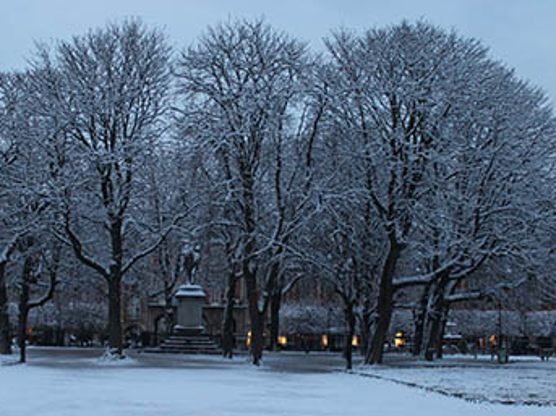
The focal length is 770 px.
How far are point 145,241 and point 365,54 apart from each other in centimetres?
1626

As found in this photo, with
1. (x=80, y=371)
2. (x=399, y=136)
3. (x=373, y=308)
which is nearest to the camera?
(x=80, y=371)

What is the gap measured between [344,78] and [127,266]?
1447 cm

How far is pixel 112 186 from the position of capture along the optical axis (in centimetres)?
3792

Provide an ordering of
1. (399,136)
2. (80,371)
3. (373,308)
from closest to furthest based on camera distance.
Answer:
1. (80,371)
2. (399,136)
3. (373,308)

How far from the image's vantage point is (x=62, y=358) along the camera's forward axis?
134ft

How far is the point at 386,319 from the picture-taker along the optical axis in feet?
118

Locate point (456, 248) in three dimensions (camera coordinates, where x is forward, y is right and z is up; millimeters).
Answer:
(36555, 8273, -1908)

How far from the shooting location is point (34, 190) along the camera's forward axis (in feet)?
114

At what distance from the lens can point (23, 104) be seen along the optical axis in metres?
37.9

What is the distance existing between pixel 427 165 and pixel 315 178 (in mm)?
5840

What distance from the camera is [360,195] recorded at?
37.1m

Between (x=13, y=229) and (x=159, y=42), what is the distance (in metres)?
12.2

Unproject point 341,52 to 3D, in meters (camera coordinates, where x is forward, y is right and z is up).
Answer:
(38.40, 3.06, 7.60)

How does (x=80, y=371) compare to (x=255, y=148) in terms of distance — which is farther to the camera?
(x=255, y=148)

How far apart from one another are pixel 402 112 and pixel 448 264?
780cm

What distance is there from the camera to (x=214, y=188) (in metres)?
38.4

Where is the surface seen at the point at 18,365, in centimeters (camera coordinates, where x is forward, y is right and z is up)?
(3183, -1107, -671)

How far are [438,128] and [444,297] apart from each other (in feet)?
45.4

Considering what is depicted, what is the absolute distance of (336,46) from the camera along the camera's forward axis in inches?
1541

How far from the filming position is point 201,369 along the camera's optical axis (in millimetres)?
31841

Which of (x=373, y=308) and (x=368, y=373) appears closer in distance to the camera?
(x=368, y=373)
